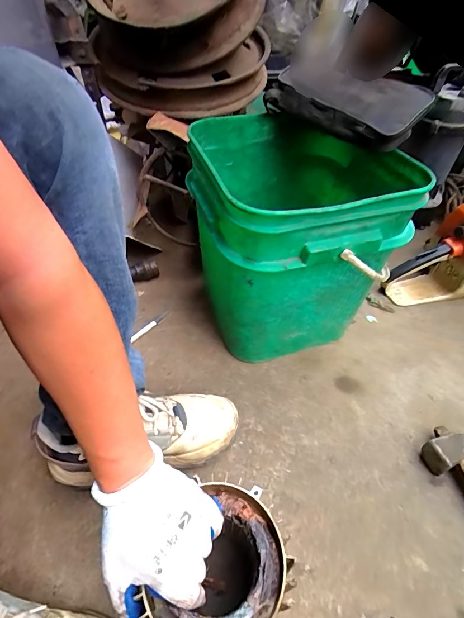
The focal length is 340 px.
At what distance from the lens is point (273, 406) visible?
57.1cm

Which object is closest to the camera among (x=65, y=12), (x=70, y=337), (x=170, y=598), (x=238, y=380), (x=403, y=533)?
(x=70, y=337)

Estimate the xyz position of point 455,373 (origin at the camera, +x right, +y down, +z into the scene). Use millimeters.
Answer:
(385, 111, 579)

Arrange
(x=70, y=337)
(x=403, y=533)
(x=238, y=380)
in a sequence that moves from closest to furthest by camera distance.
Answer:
(x=70, y=337)
(x=403, y=533)
(x=238, y=380)

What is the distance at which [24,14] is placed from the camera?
1.887ft

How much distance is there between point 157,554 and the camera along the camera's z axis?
283 mm

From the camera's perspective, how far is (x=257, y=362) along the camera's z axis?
627mm

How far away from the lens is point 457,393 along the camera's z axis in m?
0.553

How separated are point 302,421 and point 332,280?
0.772 feet

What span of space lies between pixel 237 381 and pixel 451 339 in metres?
0.407

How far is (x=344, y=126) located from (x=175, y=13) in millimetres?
319

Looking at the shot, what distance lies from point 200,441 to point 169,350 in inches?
8.65

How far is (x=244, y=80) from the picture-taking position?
1.808ft

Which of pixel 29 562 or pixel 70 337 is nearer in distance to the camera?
pixel 70 337

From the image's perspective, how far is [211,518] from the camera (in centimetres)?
32.4

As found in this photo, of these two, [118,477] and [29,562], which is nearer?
[118,477]

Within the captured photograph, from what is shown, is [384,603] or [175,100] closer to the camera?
[384,603]

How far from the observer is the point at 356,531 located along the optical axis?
17.39 inches

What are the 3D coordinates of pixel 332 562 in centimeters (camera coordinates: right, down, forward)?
(12.6, 31.8, 42.2)

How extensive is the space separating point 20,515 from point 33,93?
522mm

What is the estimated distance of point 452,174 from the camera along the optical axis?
2.531ft

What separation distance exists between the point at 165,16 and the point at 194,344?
0.532 m

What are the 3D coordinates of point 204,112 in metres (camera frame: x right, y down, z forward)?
(-0.047, -0.332, 0.569)
